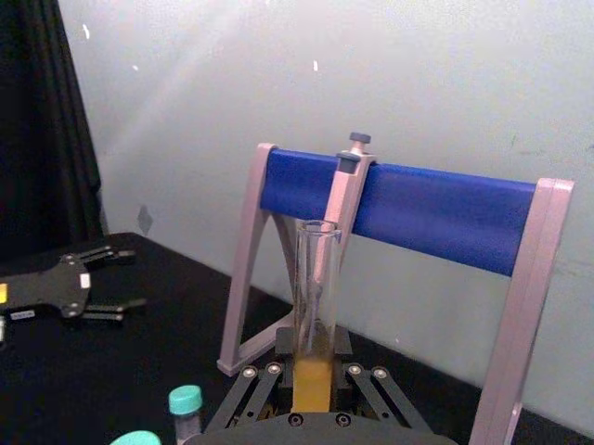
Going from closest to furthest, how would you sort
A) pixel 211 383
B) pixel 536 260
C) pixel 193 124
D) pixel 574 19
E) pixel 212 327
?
pixel 536 260 → pixel 574 19 → pixel 211 383 → pixel 212 327 → pixel 193 124

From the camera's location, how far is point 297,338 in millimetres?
138

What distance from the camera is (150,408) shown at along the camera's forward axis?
0.40 meters

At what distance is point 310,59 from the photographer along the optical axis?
18.28 inches

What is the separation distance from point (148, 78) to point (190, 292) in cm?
42.0

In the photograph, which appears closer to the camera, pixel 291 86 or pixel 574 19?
pixel 574 19

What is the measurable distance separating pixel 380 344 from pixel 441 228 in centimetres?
26.7

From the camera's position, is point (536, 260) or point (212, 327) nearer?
point (536, 260)

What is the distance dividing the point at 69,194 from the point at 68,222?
76 mm

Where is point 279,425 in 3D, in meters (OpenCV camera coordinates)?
(-0.004, 0.055, 0.099)

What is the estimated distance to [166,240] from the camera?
0.82m

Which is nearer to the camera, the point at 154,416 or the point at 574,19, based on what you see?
the point at 574,19

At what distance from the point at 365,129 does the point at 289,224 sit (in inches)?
5.89

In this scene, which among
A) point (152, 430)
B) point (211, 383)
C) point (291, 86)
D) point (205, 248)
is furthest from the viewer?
point (205, 248)

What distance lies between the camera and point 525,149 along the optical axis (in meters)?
0.34

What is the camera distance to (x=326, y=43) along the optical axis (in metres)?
0.44

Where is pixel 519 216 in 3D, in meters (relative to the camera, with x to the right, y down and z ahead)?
(0.157, -0.004, 0.254)

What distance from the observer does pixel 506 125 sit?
34.5 centimetres

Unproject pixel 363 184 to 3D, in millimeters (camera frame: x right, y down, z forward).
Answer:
(60, -33, 322)

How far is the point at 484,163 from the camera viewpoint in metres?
0.37

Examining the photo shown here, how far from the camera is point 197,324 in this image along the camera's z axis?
54.5 centimetres

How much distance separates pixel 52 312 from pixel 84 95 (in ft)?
2.32

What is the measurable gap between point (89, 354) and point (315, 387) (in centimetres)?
45.1
